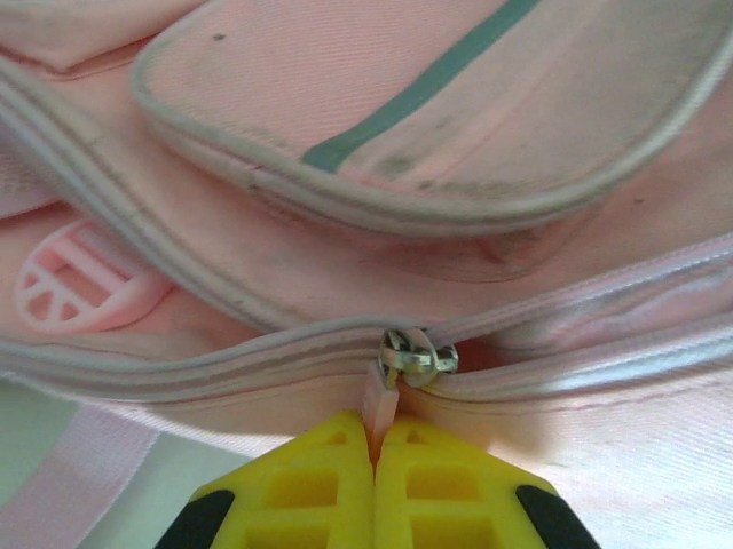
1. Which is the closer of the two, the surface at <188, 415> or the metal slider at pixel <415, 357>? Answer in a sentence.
That would be the metal slider at pixel <415, 357>.
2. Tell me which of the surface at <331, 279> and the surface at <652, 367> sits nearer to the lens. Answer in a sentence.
I'd say the surface at <652, 367>.
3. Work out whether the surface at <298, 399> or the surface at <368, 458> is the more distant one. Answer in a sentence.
The surface at <298, 399>, it's more distant.
